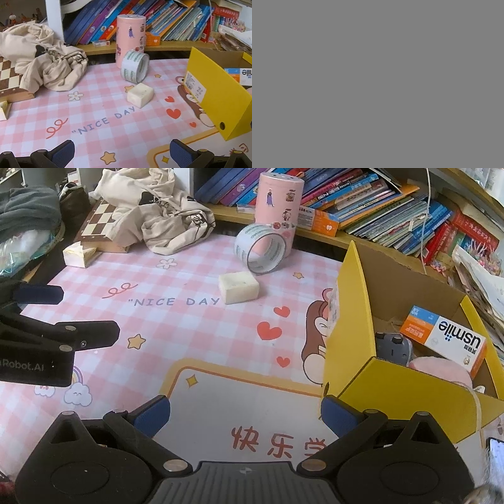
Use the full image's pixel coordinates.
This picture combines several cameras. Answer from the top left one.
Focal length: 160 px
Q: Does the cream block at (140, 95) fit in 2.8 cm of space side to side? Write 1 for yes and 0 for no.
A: 0
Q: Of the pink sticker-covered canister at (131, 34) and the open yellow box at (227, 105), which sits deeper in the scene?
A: pink sticker-covered canister
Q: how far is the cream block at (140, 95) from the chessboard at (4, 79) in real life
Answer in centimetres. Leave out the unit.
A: 34.9
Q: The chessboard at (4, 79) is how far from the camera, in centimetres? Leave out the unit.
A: 33.0
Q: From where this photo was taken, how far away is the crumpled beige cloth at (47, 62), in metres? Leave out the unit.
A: 0.369
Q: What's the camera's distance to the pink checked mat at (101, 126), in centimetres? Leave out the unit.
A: 31.4
